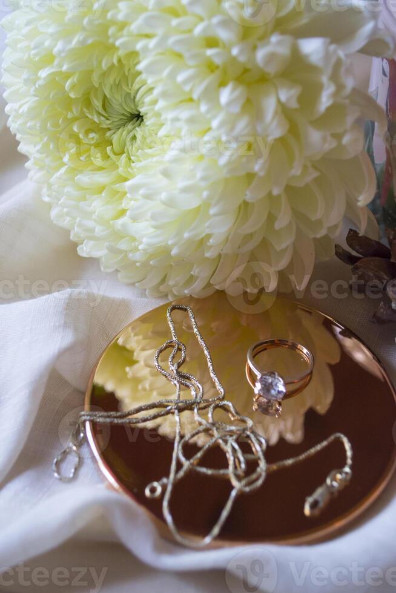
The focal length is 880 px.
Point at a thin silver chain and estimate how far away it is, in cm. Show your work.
Position in the image: (215, 435)
Edge pixels: (82, 413), (338, 491)
Span in the image = √((338 - 82)² + (491 - 413)²) = 268 px
Physical span ≈ 7.4 cm
Depth = focal length · physical span / span in the image = 880 · 7.4 / 268 = 24.3 cm
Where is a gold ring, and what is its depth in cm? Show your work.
Position in the image: (273, 380)
Edge pixels: (261, 412), (290, 340)
Span in the image = √((290 - 261)² + (412 - 340)²) = 78 px
Physical span ≈ 2.3 cm
Depth = focal length · physical span / span in the image = 880 · 2.3 / 78 = 25.9 cm
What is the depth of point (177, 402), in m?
0.256
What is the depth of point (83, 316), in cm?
28.0
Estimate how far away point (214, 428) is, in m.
0.247
